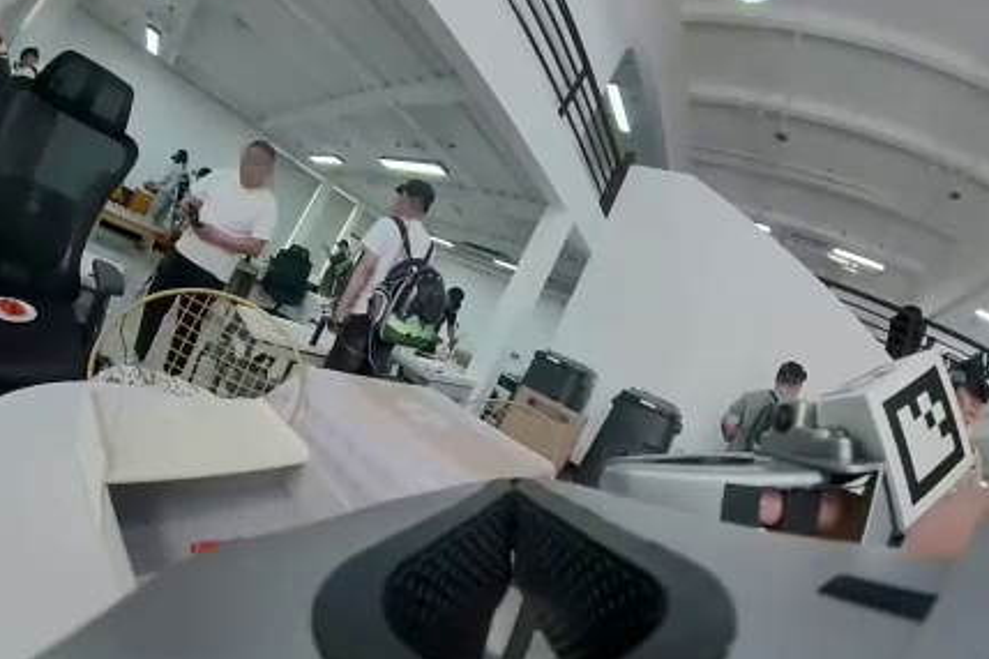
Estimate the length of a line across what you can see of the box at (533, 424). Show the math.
True size ≈ 63.0 cm
Opposite edges: (505, 410), (573, 444)
Size in the image = √((573 − 505)² + (444 − 410)²) = 76 px
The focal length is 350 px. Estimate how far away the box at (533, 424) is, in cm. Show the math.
Depth = focal length × true size / size in the image = 350 × 63.0 / 76 = 290.1 cm
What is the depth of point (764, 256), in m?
3.111
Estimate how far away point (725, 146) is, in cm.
556.2
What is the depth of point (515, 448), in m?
1.144
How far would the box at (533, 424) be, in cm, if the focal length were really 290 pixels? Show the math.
Depth = focal length × true size / size in the image = 290 × 63.0 / 76 = 240.4 cm
